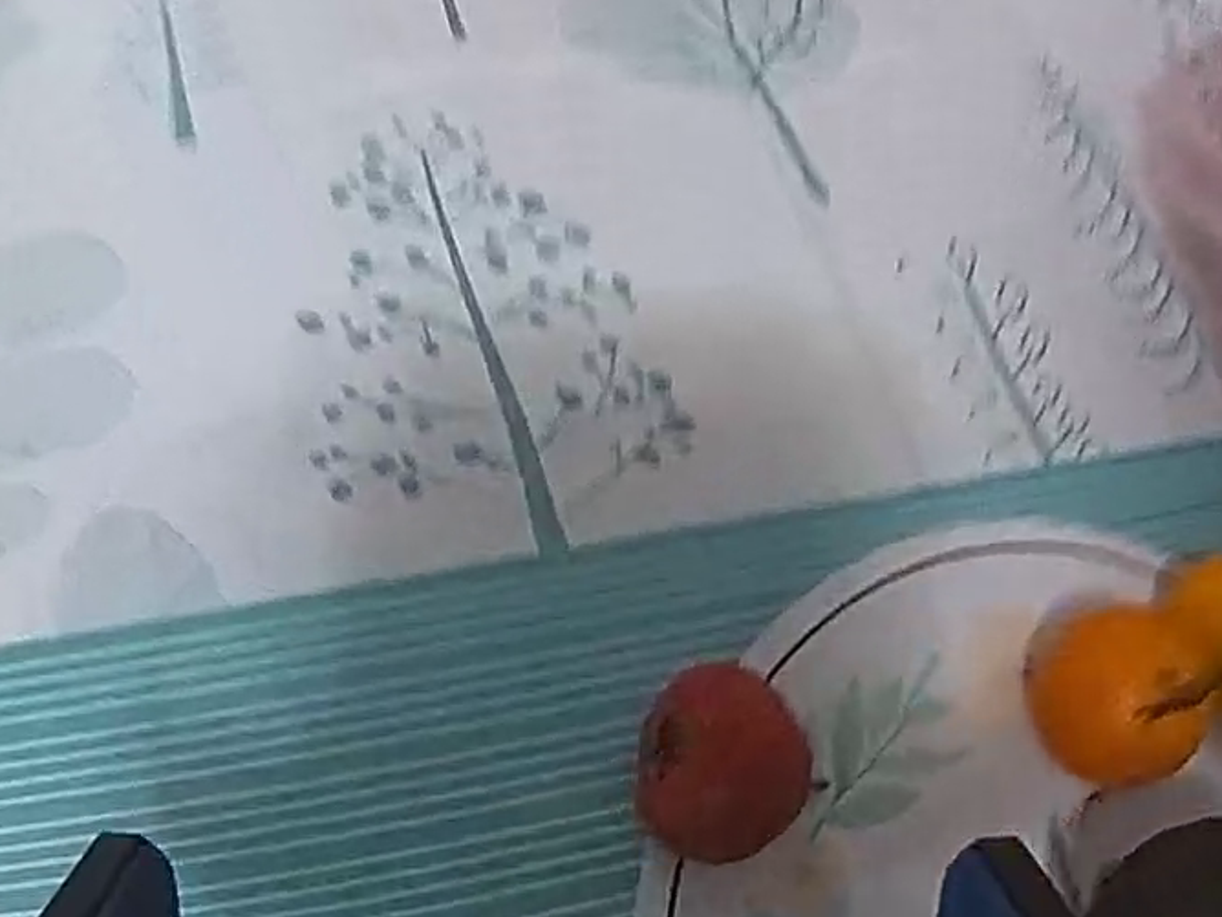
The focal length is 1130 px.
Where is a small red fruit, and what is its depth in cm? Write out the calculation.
Pixel: (728, 764)
Endpoints: (660, 839), (778, 694)
Apparent size = sqrt((778 - 660)^2 + (839 - 694)^2) = 187 px
Real size ≈ 3.3 cm
Depth = focal length * real size / apparent size = 1130 * 3.3 / 187 = 19.9 cm
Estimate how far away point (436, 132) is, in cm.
28.2
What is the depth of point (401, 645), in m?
0.223
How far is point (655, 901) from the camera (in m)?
0.208
